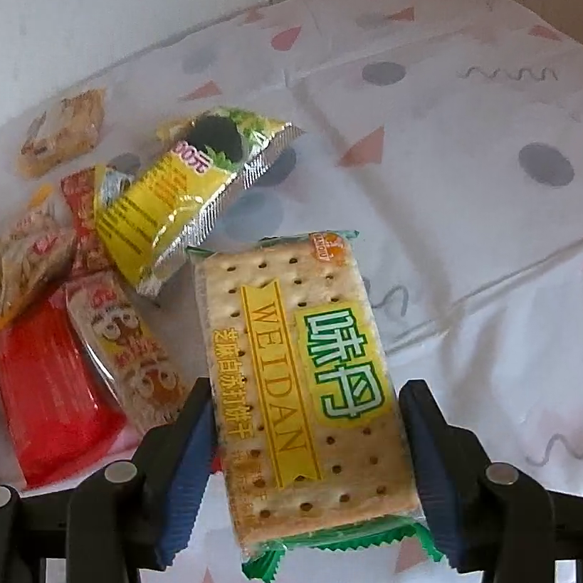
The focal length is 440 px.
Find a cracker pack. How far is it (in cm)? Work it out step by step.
Location: (310, 425)
Edge pixels: (217, 420), (391, 384)
Size in the image = sqrt((391 - 217)**2 + (420 - 384)**2) = 178 px
Real size ~ 4.5 cm
Depth = focal length * real size / size in the image = 440 * 4.5 / 178 = 11.1 cm
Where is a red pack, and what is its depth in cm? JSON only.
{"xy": [64, 421], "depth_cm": 15.3}
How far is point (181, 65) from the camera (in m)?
0.311
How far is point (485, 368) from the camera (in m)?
0.152
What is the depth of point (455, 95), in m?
0.235
